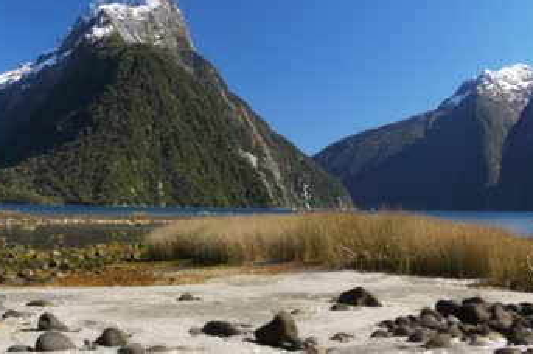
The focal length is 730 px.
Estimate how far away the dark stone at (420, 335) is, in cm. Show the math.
Edges: (410, 334), (436, 334)
Real size ≈ 34.4 cm
Size in pixels = 436 − 410 = 26 px
Distance from the camera = focal length × real size ÷ size in pixels = 730 × 34.4 ÷ 26 = 965.8 cm
